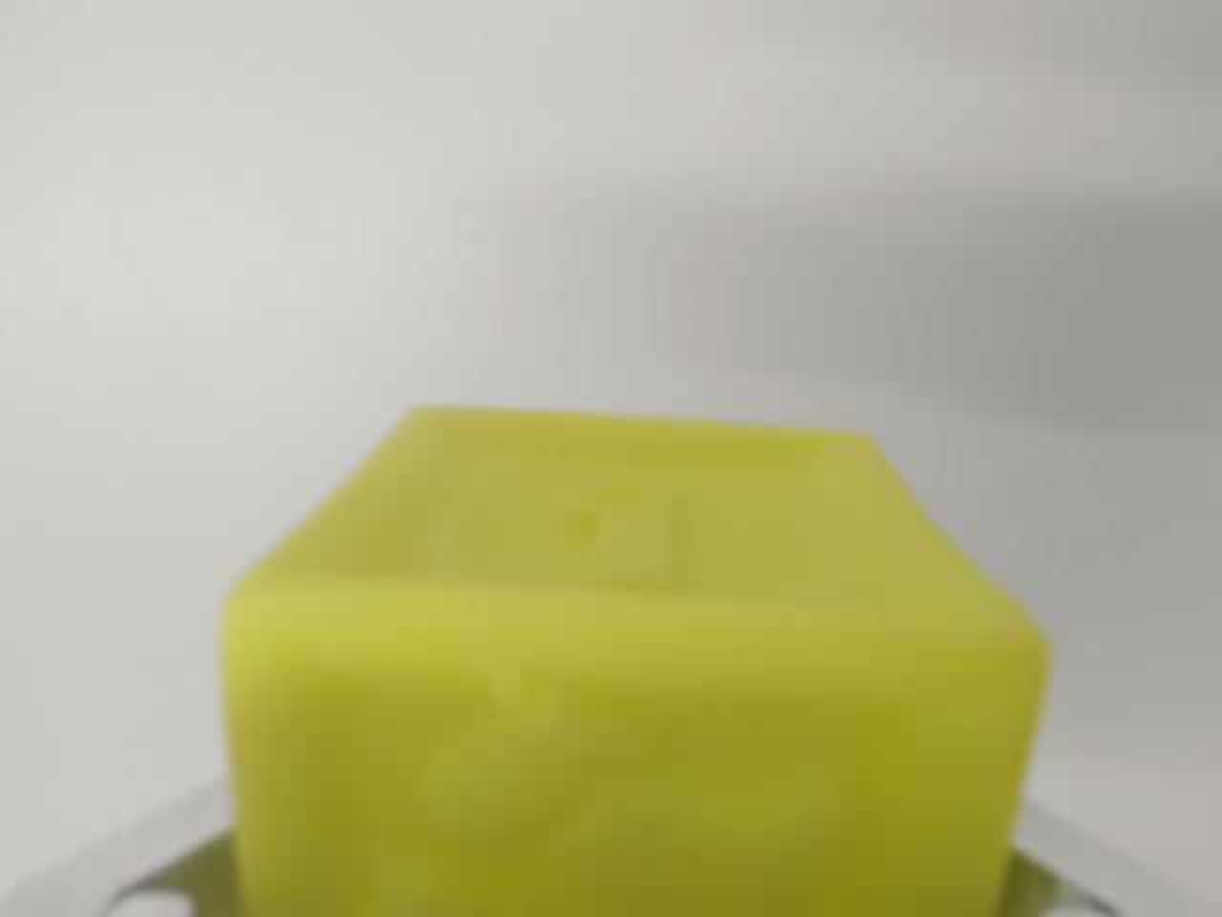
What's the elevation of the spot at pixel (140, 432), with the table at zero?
about 0.0 centimetres
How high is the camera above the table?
about 28.1 centimetres
